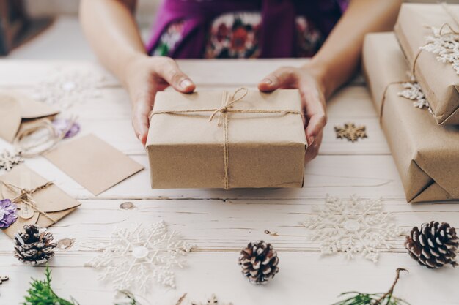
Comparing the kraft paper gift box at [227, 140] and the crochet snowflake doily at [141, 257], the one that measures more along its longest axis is the kraft paper gift box.
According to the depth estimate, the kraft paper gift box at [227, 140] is 88.8 centimeters from the camera.
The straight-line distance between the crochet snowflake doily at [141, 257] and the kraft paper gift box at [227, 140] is 18.4 centimeters.
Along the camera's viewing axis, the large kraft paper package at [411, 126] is 94.6 centimeters out.
